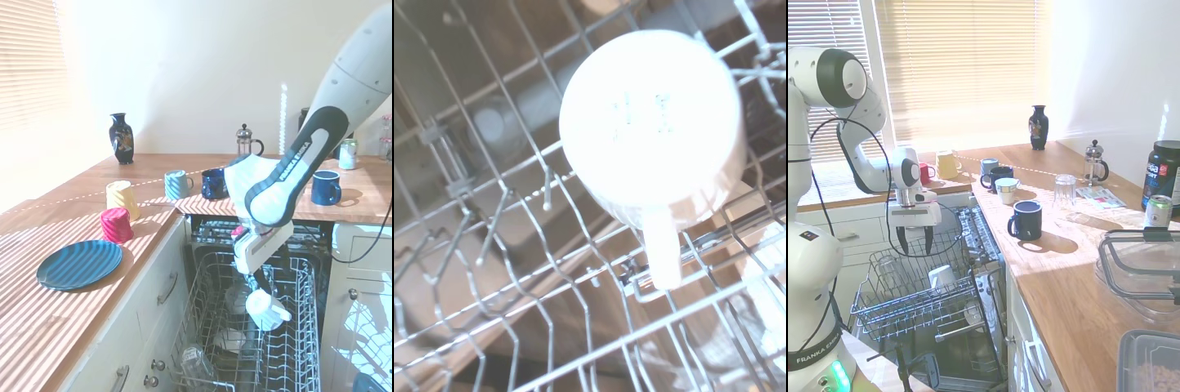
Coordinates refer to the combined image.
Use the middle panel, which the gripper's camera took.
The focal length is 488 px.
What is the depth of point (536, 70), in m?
0.356
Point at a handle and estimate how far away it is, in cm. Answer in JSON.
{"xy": [663, 254], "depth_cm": 25.8}
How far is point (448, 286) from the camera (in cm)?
40.7
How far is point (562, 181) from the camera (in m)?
0.358
